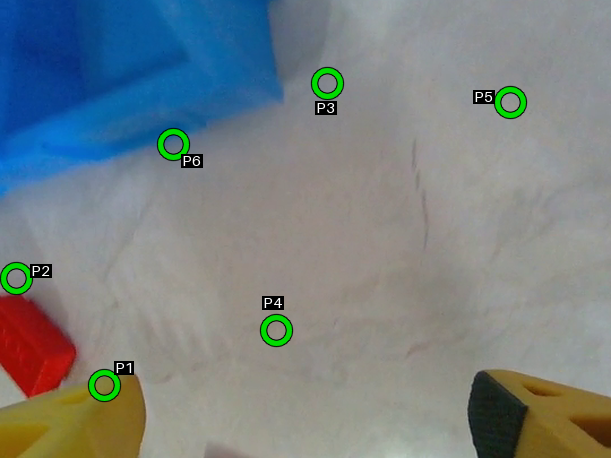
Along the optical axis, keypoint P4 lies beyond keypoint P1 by 13.3 cm.
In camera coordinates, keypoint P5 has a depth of 17.2 cm.
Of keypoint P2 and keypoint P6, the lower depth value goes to keypoint P6.
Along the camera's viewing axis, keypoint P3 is 20.4 cm out.
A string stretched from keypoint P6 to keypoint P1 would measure 17.9 cm.
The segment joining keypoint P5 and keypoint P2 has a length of 31.7 cm.
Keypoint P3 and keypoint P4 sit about 12.0 cm from each other.
